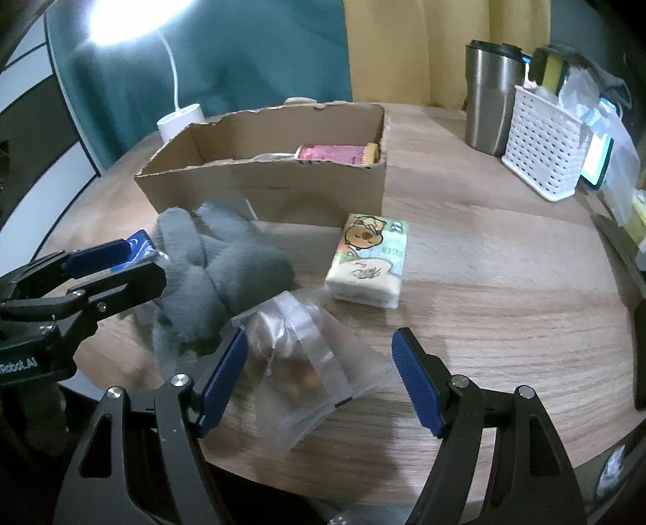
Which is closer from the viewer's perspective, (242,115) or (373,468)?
(373,468)

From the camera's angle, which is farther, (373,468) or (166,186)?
(166,186)

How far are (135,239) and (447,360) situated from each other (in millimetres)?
303

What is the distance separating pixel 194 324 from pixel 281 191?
117 mm

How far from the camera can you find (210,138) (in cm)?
28.3

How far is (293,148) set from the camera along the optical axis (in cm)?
27.6

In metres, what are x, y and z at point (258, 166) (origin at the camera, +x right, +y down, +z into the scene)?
(-0.046, -0.072, 0.169)

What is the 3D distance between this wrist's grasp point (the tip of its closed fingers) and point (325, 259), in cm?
7.3

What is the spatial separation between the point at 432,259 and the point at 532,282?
0.308ft

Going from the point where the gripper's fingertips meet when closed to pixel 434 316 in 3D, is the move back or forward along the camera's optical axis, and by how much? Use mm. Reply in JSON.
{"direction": "forward", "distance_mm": 20}

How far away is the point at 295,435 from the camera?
0.368 ft

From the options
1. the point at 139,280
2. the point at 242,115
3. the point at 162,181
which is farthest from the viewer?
the point at 242,115

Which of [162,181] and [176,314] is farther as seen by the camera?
[162,181]

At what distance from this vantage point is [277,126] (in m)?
0.257

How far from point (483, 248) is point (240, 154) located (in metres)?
0.302

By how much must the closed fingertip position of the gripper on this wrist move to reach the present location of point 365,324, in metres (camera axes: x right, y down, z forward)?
(0.027, 0.002, 0.025)

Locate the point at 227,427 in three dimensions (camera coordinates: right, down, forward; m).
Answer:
(-0.057, 0.099, 0.120)

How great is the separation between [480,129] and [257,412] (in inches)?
15.67

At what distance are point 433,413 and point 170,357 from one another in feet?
0.445

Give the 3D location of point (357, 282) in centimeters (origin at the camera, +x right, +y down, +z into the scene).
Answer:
(2.2, 1.0, 14.6)

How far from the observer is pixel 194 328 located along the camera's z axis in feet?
0.416

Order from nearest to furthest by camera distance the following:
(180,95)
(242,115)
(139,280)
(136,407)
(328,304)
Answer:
(136,407) < (139,280) < (328,304) < (242,115) < (180,95)

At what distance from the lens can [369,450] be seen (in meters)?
0.105

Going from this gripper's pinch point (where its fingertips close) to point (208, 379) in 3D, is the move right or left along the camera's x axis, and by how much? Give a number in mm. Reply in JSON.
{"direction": "left", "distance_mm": 40}

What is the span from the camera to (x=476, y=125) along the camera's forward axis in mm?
256

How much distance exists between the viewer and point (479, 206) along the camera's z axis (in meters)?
0.207

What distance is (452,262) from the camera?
0.567 feet
